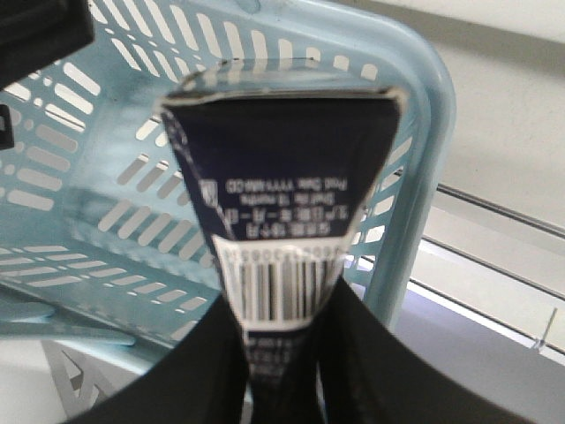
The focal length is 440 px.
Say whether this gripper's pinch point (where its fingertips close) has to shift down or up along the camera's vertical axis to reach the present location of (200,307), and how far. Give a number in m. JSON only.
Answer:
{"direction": "down", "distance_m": 0.046}

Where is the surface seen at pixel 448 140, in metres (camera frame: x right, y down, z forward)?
(0.078, -0.027, 0.206)

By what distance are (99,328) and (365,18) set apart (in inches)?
8.09

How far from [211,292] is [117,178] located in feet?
0.409

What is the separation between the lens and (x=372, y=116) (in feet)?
0.241

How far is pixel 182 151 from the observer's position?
0.242ft

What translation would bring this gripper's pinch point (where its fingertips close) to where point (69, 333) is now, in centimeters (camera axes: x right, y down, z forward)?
(-9.7, 3.1, 7.9)

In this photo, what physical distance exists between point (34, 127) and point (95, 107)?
55 mm

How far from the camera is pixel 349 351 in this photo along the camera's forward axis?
3.26 inches

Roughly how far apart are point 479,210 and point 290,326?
14.60 inches

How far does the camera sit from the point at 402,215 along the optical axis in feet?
0.665

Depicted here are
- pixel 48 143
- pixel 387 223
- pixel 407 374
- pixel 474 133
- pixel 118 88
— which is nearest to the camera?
pixel 407 374

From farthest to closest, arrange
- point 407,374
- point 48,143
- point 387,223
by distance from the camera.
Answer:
1. point 48,143
2. point 387,223
3. point 407,374

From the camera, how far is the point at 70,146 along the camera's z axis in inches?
13.98

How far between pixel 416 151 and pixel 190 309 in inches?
7.33

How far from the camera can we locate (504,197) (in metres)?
0.399

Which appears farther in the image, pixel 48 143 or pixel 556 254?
pixel 556 254

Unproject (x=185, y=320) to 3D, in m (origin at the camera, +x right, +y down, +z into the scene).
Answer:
(-0.060, 0.075, 0.268)

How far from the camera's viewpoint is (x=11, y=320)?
20.3cm

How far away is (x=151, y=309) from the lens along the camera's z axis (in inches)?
10.74

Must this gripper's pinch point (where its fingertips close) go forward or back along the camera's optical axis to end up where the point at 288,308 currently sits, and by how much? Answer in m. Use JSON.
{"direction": "back", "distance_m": 0.035}

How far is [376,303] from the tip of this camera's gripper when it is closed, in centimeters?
8.9

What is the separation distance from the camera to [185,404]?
62 mm

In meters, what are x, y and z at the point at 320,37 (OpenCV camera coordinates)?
(0.019, -0.083, 0.224)

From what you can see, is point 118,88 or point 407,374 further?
point 118,88

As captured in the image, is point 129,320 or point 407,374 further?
point 129,320

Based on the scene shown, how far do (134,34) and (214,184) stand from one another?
27.1 cm
